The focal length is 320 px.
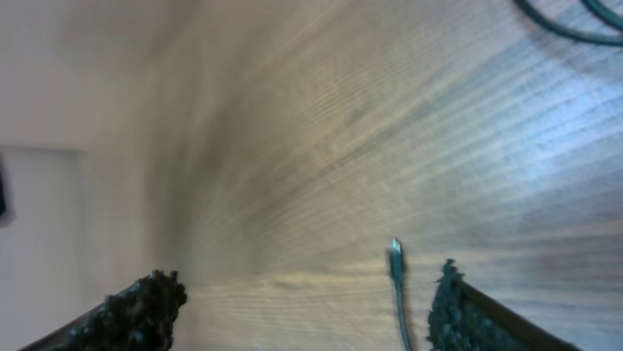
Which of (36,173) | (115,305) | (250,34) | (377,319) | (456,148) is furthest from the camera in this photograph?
(36,173)

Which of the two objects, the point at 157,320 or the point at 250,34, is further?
the point at 250,34

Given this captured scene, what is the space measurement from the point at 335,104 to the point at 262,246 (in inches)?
6.64

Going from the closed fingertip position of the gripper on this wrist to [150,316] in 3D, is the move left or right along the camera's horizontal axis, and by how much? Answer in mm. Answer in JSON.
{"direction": "left", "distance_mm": 38}

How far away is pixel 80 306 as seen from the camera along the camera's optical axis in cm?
74.3

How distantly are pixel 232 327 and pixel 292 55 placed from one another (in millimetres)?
317

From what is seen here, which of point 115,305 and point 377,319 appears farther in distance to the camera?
point 377,319

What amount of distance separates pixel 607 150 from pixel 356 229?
16.4cm

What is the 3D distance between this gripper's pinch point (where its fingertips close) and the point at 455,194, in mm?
155

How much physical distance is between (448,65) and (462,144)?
2.18 inches

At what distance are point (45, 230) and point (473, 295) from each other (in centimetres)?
94.7

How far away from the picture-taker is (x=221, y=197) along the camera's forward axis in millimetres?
393

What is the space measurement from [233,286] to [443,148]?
0.934 feet

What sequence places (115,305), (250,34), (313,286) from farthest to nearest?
(250,34) → (313,286) → (115,305)

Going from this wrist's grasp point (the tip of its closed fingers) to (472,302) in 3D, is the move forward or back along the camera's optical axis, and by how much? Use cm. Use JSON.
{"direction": "back", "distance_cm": 2.0}

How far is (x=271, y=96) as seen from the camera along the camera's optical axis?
33.3 centimetres

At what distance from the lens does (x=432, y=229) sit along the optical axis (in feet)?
0.730

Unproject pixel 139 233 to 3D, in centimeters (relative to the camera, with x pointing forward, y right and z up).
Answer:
(56.0, -30.1, -10.6)

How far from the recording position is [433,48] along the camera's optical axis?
22.2 centimetres

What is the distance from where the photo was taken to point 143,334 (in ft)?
0.248

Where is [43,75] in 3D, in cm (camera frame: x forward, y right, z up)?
(50.9, -43.1, 16.0)

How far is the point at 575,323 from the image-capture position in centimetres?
17.1

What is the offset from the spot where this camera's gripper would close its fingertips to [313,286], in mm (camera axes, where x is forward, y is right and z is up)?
(199, 5, -69)

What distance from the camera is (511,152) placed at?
0.191 meters

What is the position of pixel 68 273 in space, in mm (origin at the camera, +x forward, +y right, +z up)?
(748, -574, -237)

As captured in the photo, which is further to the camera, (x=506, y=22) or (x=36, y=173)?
(x=36, y=173)

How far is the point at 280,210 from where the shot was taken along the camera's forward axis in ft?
1.058
